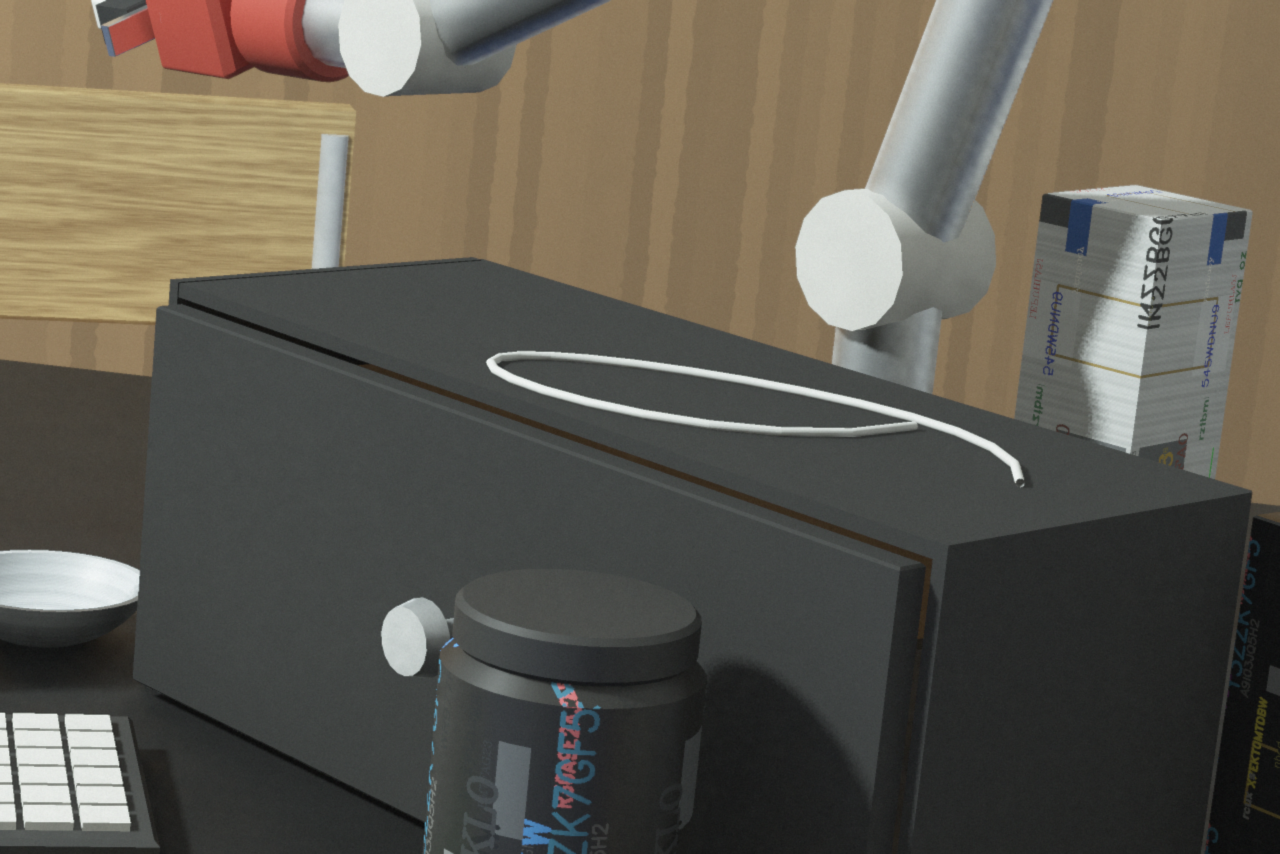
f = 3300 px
### Which one is more in the foreground, the jar seen at (566, 718) or the bowl seen at (63, 597)?
the jar

### how far apart the bowl seen at (63, 597) and the spot at (901, 625)
1.7 ft

### Which one's nearer, the spot at (840, 277) or the spot at (684, 205)?
the spot at (840, 277)

### Along the viewing direction, how far away is the spot at (515, 264)?
14.6 ft

### So how far away from us is the spot at (1254, 449) in this picture?
15.7 ft

